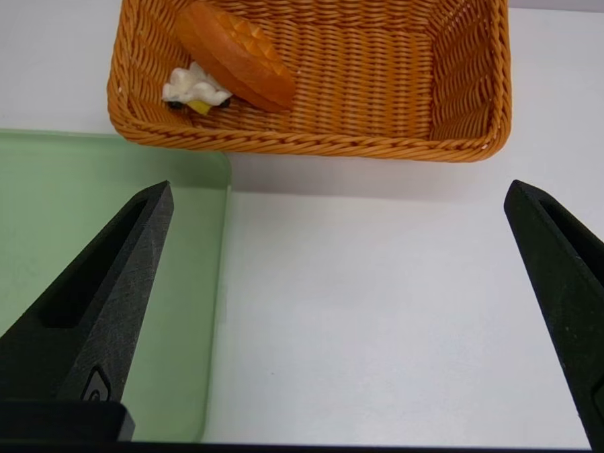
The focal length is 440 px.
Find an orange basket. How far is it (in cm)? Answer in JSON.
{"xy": [387, 35], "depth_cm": 42.0}
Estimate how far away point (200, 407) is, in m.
0.349
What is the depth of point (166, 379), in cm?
35.4
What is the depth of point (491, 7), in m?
0.335
